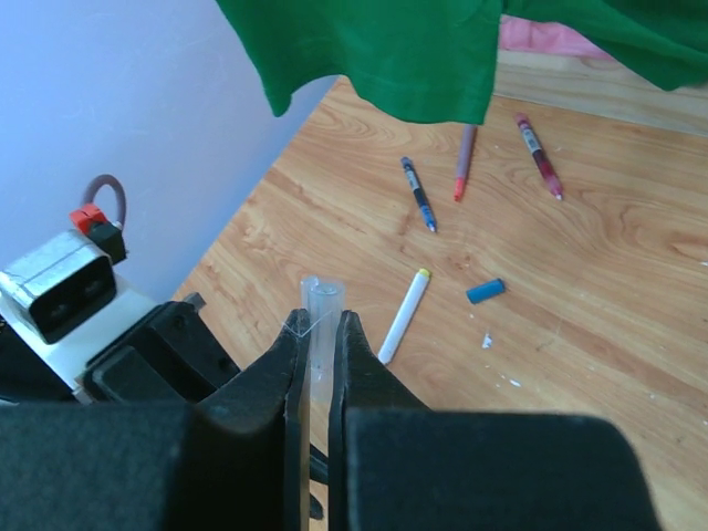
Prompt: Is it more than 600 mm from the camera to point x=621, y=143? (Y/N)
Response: N

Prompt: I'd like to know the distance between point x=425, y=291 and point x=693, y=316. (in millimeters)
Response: 208 mm

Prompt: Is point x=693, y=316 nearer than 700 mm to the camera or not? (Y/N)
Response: Y

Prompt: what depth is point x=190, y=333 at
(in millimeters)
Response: 244 mm

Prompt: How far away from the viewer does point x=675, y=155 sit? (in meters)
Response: 0.366 m

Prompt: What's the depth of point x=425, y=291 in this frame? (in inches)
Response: 17.7 in

